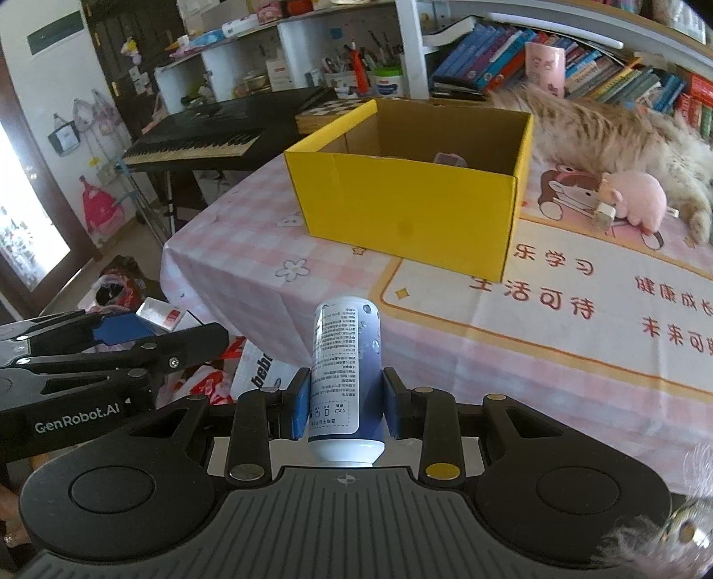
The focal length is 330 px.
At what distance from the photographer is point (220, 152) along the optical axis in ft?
2.353

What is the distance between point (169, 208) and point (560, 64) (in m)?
1.504

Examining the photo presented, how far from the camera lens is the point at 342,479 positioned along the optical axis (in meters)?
0.055

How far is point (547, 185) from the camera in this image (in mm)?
412

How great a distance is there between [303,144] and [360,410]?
12.29 inches

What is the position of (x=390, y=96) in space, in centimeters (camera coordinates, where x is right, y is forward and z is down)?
(12.1, 75.1, -51.9)

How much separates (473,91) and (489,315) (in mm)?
618

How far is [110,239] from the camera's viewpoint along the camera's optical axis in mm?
2116

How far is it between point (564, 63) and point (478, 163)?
380mm

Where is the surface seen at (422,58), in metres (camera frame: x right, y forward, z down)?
(0.173, 0.581, -0.522)

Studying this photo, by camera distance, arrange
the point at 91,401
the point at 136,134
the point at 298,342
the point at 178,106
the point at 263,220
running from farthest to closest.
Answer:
1. the point at 136,134
2. the point at 178,106
3. the point at 263,220
4. the point at 298,342
5. the point at 91,401

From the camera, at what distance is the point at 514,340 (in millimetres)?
258

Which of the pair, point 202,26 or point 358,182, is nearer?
point 358,182

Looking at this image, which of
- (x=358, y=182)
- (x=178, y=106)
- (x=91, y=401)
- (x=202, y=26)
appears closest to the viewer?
(x=91, y=401)

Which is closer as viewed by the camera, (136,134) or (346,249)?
(346,249)

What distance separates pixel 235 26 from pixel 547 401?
122.4 centimetres

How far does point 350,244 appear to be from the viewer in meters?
0.383

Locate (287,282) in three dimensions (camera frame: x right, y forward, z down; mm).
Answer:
(-61, 358, -15)

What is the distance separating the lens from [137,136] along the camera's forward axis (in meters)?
1.896

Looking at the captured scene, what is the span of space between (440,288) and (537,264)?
0.116m

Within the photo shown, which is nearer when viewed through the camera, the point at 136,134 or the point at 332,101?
the point at 332,101

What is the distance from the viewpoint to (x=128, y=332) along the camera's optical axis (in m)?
0.168

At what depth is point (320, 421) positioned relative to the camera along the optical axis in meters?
0.115
